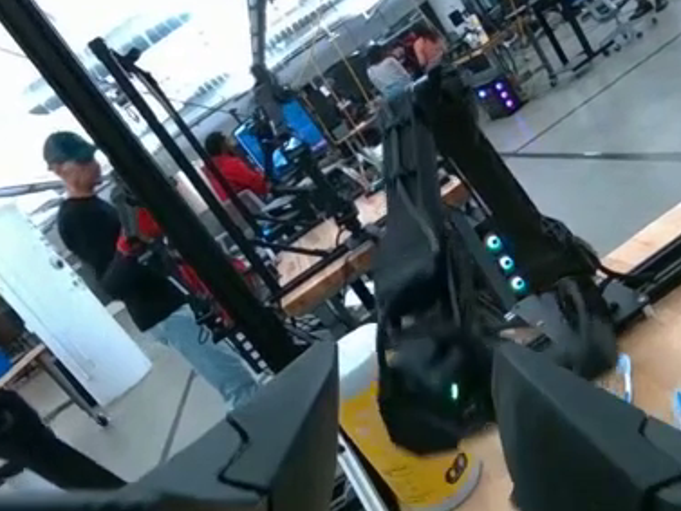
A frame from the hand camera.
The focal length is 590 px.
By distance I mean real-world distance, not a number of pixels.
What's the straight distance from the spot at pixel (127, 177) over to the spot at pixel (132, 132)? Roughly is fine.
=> Just about 5 centimetres.
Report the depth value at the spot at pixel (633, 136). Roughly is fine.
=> Roughly 382 centimetres from the viewpoint.
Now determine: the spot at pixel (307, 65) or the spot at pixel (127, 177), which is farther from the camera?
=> Probably the spot at pixel (307, 65).
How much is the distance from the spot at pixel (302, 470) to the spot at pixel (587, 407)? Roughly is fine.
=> approx 4 centimetres
